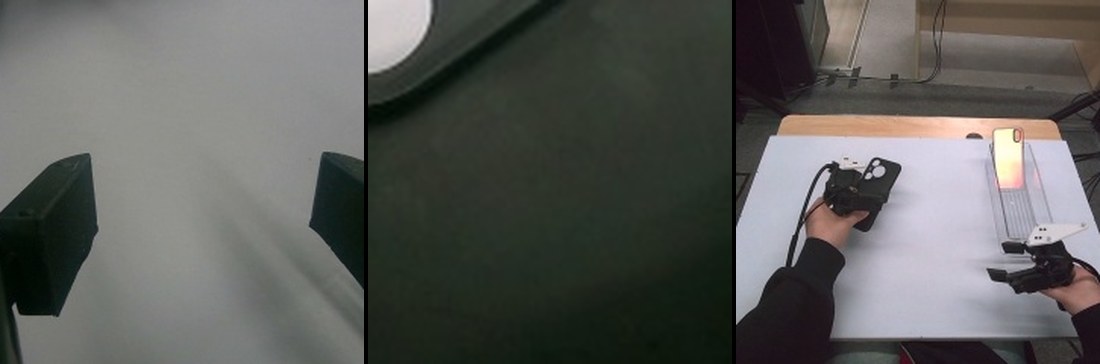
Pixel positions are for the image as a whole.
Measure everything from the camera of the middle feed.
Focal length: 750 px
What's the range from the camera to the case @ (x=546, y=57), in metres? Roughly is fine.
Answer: About 0.09 metres
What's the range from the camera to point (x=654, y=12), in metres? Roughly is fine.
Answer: About 0.09 metres
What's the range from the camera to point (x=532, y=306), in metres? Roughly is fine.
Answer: About 0.08 metres
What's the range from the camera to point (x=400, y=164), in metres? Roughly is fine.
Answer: About 0.08 metres
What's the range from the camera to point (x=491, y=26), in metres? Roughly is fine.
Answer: About 0.09 metres
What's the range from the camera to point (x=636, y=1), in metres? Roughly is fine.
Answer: About 0.09 metres
